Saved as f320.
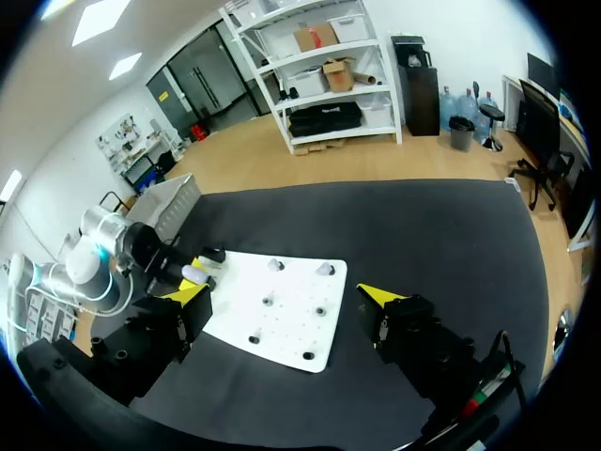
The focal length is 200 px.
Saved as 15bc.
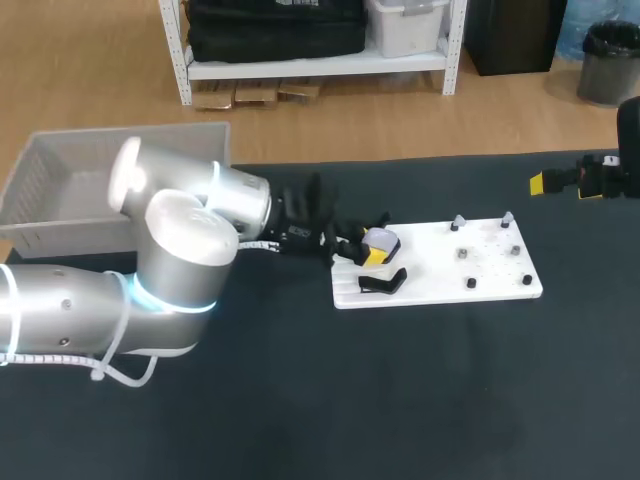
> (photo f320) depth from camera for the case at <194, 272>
29 cm.
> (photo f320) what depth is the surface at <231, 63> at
281 cm.
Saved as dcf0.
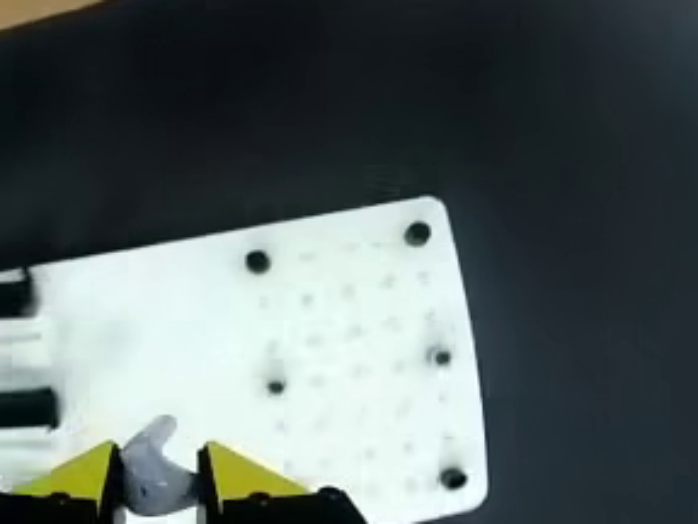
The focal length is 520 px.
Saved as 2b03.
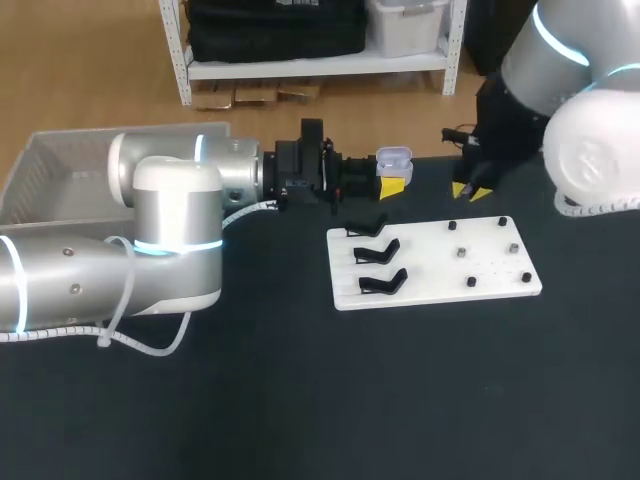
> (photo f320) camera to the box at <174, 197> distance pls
49 cm.
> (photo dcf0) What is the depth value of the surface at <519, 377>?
26 cm.
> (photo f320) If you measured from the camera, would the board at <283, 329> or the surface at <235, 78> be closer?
The board at <283, 329>.
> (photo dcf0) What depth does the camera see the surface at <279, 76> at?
28 cm.
